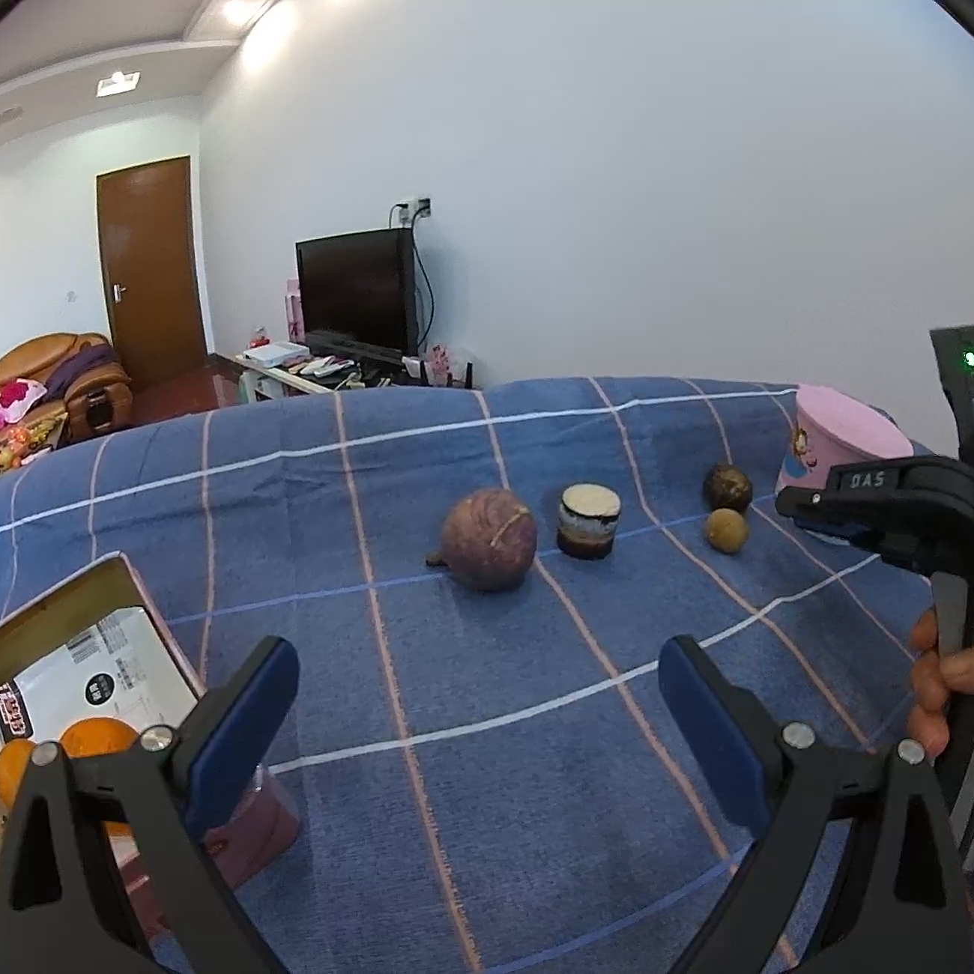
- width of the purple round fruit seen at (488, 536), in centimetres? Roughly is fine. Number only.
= 4
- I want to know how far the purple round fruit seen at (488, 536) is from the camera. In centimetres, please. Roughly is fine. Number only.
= 20
